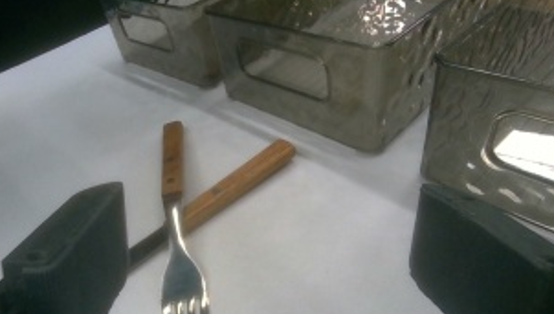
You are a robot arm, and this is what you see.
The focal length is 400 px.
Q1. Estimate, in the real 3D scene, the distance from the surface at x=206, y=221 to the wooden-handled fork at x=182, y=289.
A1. 5.0 cm

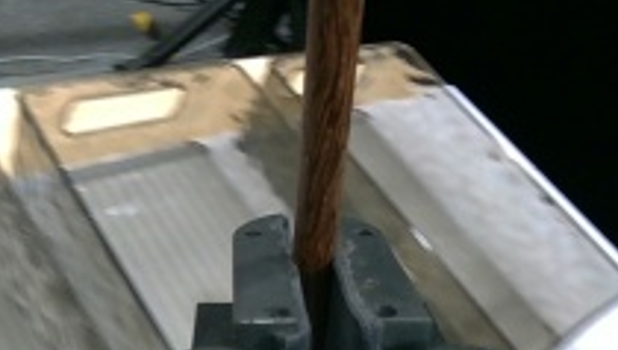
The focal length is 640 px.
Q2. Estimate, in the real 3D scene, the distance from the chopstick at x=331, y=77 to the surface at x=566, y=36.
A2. 121.9 cm

